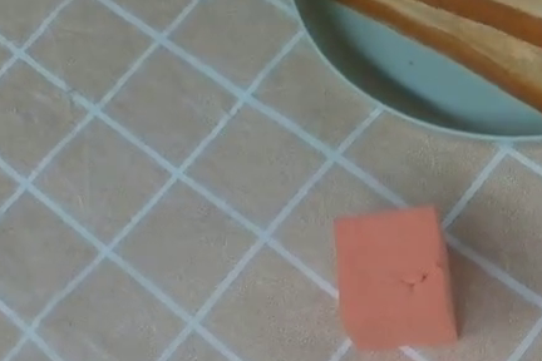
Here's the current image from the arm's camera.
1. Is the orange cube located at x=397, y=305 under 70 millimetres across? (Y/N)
Y
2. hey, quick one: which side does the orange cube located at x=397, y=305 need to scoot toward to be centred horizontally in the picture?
left
